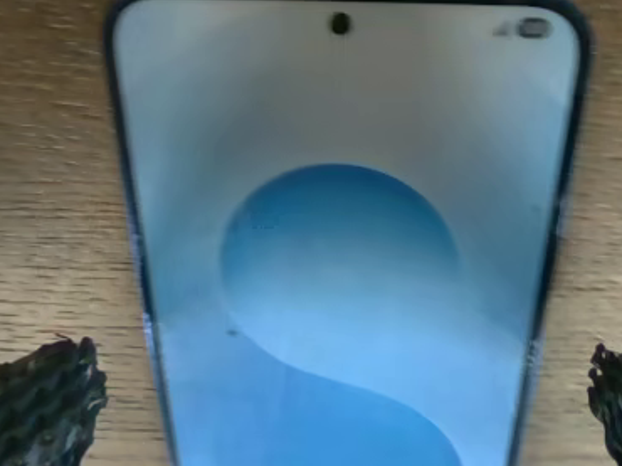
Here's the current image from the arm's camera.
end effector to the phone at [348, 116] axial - 14 millimeters
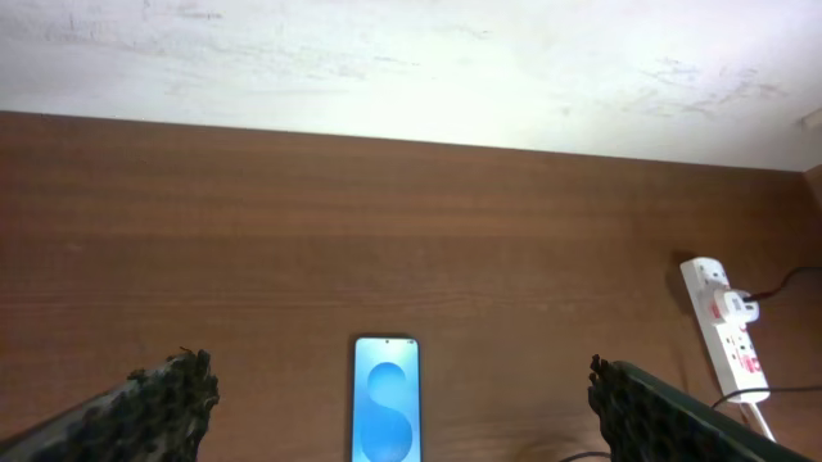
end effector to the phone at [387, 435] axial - 229 millimeters
